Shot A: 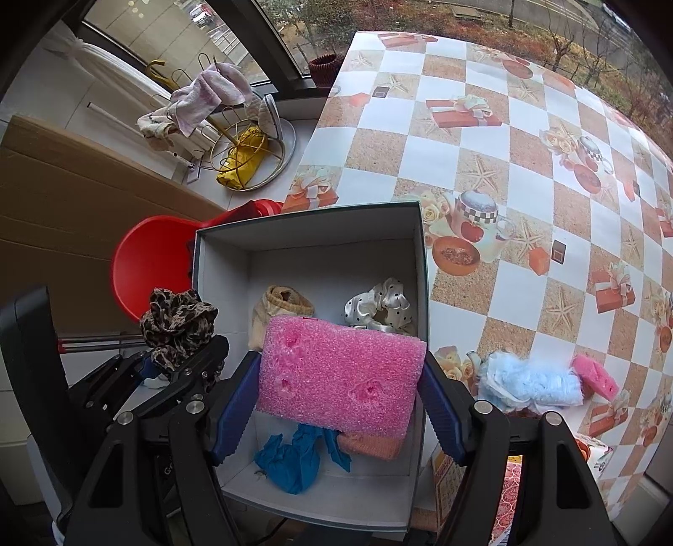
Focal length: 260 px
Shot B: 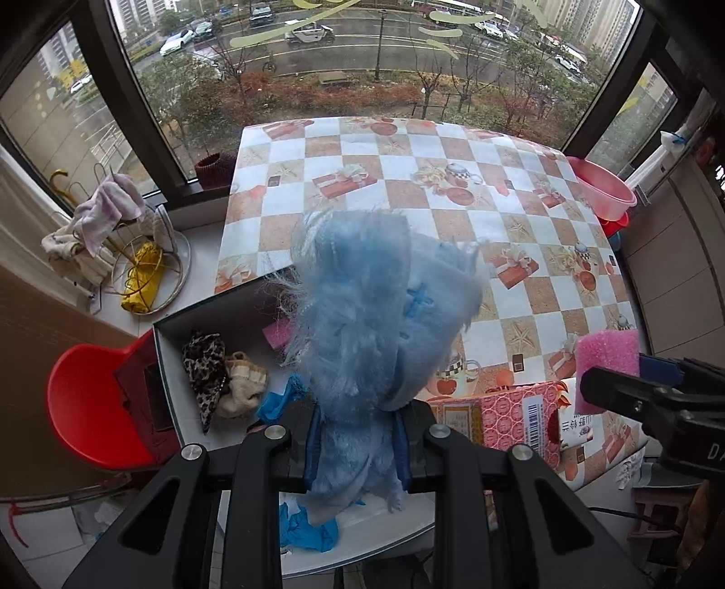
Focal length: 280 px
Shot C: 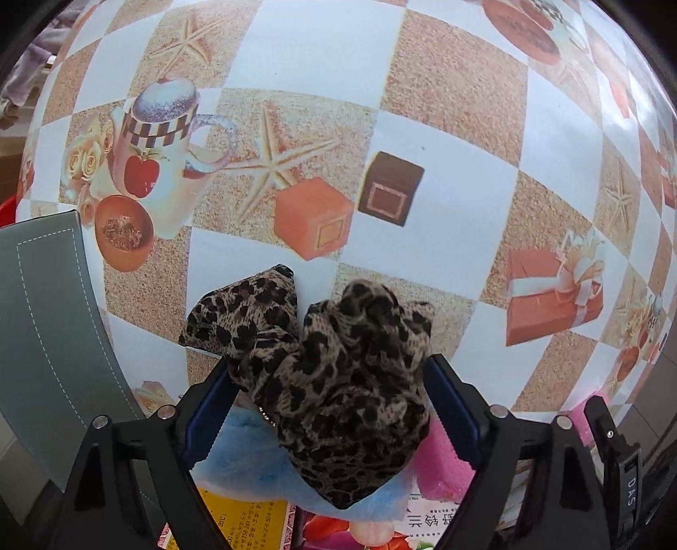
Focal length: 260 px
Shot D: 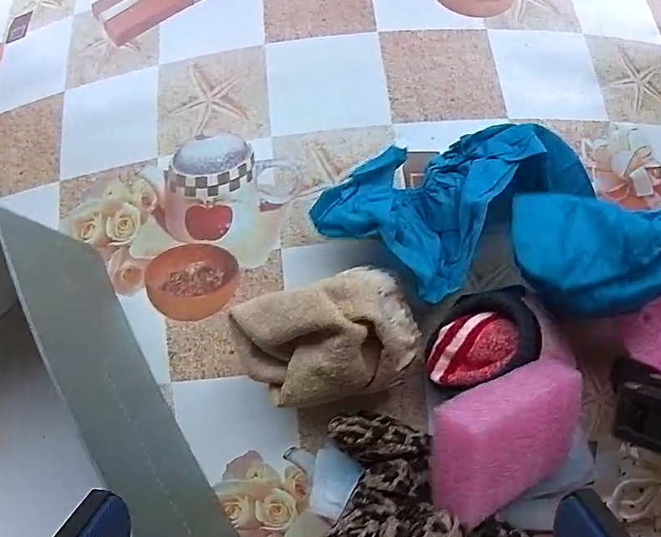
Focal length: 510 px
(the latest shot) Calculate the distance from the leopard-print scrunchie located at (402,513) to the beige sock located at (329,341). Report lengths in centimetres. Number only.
7.3
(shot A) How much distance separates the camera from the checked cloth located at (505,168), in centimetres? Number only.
24.1
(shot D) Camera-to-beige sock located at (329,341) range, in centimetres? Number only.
20.0
